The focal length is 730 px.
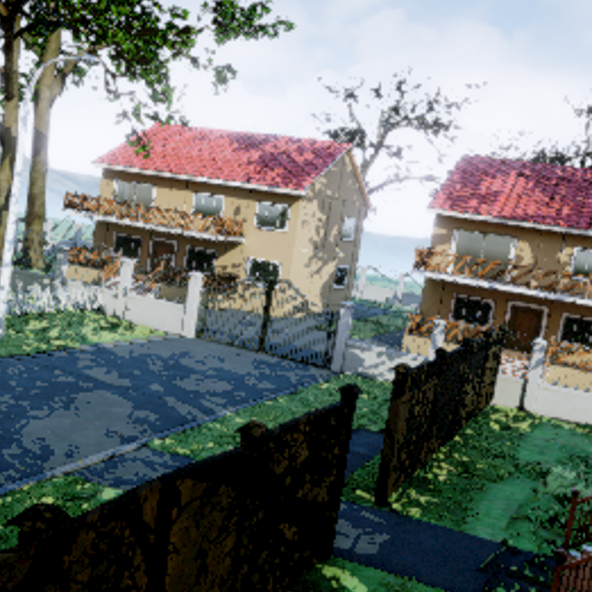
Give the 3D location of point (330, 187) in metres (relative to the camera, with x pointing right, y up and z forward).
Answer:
(2.01, 6.16, 40.71)

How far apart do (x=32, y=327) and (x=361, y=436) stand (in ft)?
42.0

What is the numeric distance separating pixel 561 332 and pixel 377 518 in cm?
2252

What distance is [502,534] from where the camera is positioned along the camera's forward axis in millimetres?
12574

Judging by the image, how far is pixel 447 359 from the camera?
53.7ft

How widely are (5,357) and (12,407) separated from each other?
4917mm

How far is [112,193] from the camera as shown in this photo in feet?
140

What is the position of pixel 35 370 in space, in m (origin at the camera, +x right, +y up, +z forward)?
(-6.99, -2.00, 19.87)

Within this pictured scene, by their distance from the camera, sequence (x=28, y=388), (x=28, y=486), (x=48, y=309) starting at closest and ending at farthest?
(x=28, y=486), (x=28, y=388), (x=48, y=309)

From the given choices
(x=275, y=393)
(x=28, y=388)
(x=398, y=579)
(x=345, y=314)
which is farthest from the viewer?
(x=345, y=314)

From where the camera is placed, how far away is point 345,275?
45.6 metres

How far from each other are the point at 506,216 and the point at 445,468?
19.5 m

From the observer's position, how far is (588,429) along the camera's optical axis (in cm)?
2172

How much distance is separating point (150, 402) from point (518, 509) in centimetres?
922

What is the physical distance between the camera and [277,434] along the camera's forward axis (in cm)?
840

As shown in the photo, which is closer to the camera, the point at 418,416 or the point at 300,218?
the point at 418,416

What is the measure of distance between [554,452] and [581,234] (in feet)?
53.0

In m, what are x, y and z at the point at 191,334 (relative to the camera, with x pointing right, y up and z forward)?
(-4.01, -1.49, 28.57)

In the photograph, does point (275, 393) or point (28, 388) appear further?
point (275, 393)

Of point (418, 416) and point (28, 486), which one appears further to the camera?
point (418, 416)

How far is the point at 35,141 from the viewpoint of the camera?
1649 inches

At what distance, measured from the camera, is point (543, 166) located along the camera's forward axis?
36975 mm

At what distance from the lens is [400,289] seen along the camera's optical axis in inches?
2153
